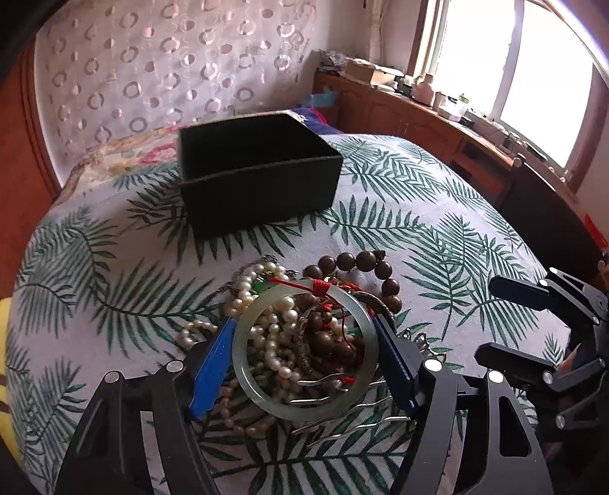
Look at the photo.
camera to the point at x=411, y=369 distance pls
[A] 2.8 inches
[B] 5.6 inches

A

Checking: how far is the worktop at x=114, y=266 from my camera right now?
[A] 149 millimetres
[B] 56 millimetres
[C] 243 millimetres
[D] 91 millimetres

A

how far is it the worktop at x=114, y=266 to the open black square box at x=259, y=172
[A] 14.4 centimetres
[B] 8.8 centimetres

A

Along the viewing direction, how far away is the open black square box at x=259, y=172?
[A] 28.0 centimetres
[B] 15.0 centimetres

B

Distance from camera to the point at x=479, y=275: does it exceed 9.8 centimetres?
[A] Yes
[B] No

A

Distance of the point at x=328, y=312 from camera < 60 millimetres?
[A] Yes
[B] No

B

